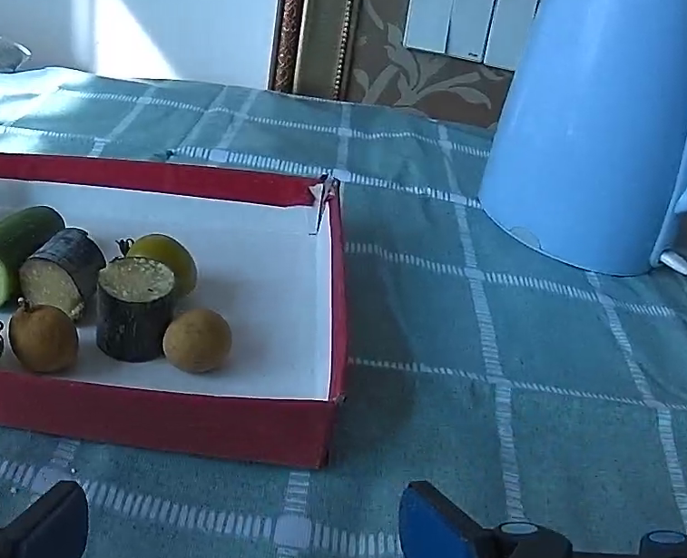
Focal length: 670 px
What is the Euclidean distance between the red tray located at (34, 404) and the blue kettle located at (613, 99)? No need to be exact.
About 38 cm.
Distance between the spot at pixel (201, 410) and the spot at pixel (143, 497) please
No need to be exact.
About 4 cm.
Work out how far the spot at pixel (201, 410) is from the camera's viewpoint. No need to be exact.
About 23 cm.
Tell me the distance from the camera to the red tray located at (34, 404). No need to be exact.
About 23 cm.
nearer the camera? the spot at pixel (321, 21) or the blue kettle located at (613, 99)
The blue kettle located at (613, 99).
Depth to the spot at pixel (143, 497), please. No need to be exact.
About 23 cm.
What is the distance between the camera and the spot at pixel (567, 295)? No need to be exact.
About 41 cm.
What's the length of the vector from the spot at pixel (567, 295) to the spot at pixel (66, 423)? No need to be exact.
About 31 cm.
